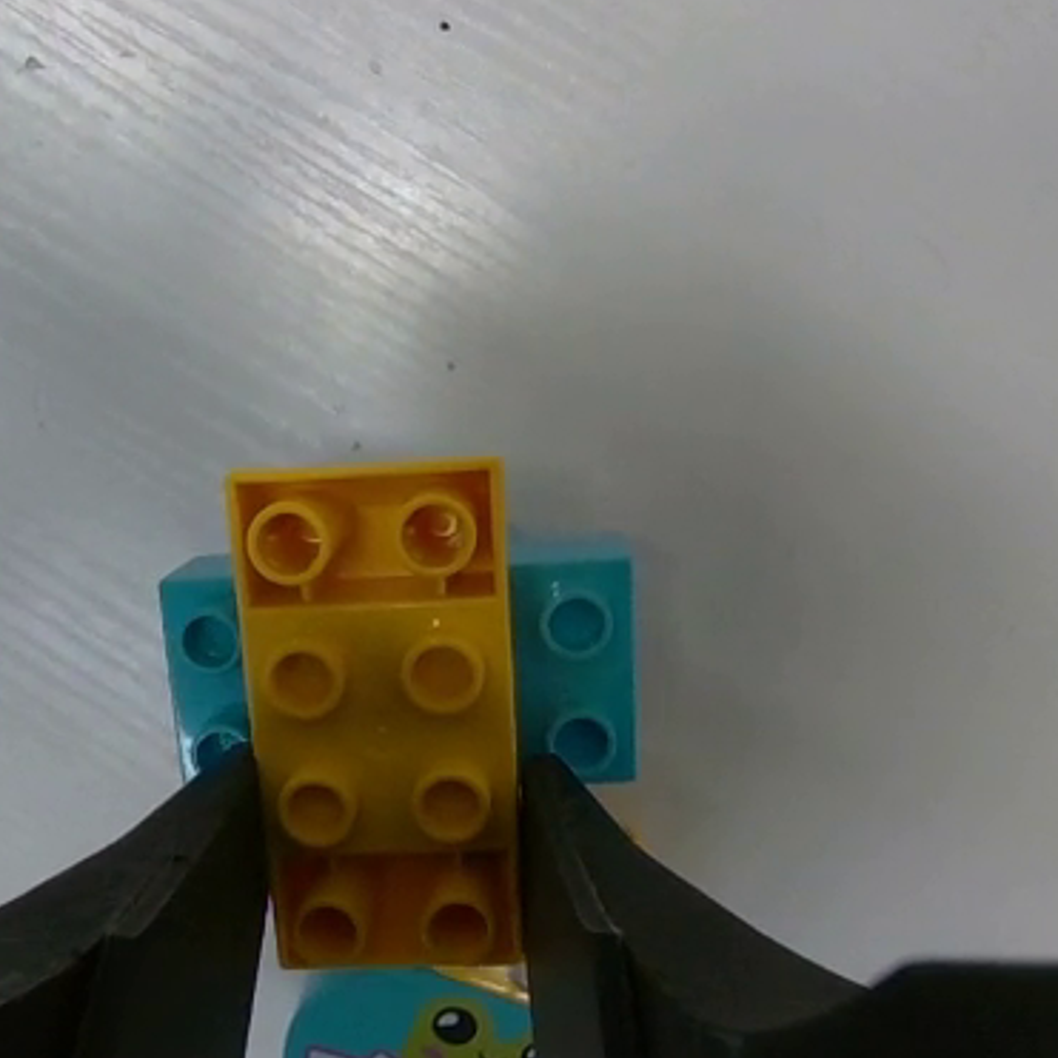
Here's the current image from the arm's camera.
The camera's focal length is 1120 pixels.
The yellow-orange lego located at (372, 568) stays put; if you carried the teal lego located at (201, 588) there, would you move it right or left across the image?
=> right
Is the yellow-orange lego located at (372, 568) too wide for the jaws at an opening of 50 mm? Write 1 for yes and 0 for no.
=> 0
